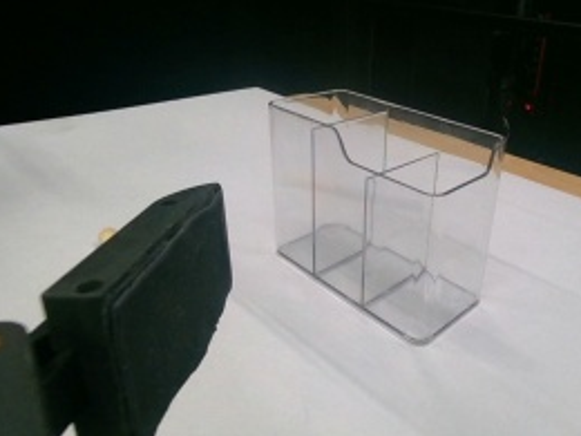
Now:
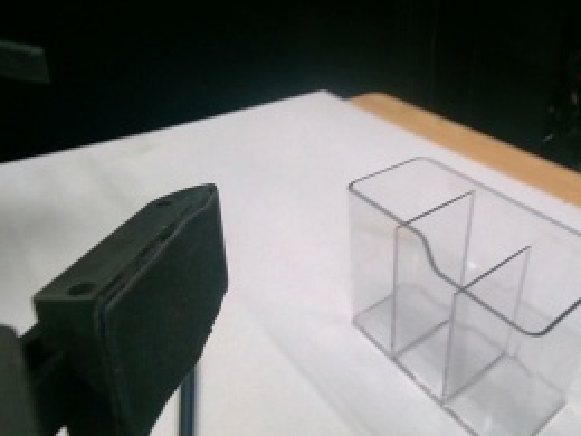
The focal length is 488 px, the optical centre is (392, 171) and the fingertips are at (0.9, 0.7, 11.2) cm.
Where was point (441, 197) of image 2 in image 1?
[358, 113]
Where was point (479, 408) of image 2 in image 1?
[397, 309]
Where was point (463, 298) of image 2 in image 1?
[375, 180]
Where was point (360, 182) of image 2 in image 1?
[281, 101]
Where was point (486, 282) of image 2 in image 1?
[397, 171]
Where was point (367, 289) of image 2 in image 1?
[291, 227]
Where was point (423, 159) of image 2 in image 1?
[342, 93]
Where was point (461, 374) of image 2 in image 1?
[380, 285]
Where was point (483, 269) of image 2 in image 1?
[397, 163]
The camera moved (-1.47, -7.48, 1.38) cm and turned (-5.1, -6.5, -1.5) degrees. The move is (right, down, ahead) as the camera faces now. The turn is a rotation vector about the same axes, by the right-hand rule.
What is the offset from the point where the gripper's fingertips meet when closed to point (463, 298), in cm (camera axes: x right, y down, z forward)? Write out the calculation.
Match in image 1: (375, 180)
Lens distortion: small
With the camera's turn undone = (375, 180) rotated by (5.1, 6.5, 1.5) degrees = (431, 137)
Disparity in y = 137 - 298 = -161 px
Pixels from centre = 137 - 171 = -34 px
Depth = (focal length × move down - pixels from centre × move ahead) / disparity = (488 × (-7.48) - (-34) × 1.38) / (-161) = (-3650.24 - (-46.92)) / (-161) = -3603.32 / (-161) = 22.4 cm
Right of the camera = (x - centre x) × depth / focal length = (463 - 392) × 22.4 / 488 = 3.3 cm
Down from the camera = (y - centre y) × depth / focal length = (298 - 171) × 22.4 / 488 = 5.8 cm
From the fingertips = (right, down, depth) - fingertips = (3.3, 5.8, 22.4) - (0.9, 0.7, 11.2) = (2.4, 5.1, 11.2) cm
Between the fingers? no
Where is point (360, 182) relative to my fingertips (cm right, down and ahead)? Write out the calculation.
Match in image 1: (281, 101)
Lens distortion: small
With the camera's turn undone = (281, 101) rotated by (5.1, 6.5, 1.5) degrees = (339, 56)
Disparity in y = 56 - 182 = -126 px
Pixels from centre = 56 - 171 = -115 px
Depth = (focal length × move down - pixels from centre × move ahead) / disparity = (488 × (-7.48) - (-115) × 1.38) / (-126) = (-3650.24 - (-158.7)) / (-126) = -3491.54 / (-126) = 27.7 cm
Right of the camera = (x - centre x) × depth / focal length = (360 - 392) × 27.7 / 488 = -1.8 cm
Down from the camera = (y - centre y) × depth / focal length = (182 - 171) × 27.7 / 488 = 0.6 cm
From the fingertips = (right, down, depth) - fingertips = (-1.8, 0.6, 27.7) - (0.9, 0.7, 11.2) = (-2.7, -0.1, 16.5) cm
Between the fingers? no
